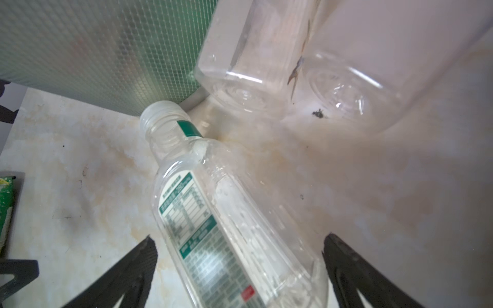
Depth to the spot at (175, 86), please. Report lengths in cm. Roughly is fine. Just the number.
15
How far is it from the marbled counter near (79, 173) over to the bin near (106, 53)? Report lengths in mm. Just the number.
214
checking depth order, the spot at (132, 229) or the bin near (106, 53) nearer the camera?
bin near (106, 53)
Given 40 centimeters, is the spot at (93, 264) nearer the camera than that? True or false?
True
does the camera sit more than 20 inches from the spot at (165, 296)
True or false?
False
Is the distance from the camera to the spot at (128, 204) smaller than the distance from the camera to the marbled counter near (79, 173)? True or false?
True
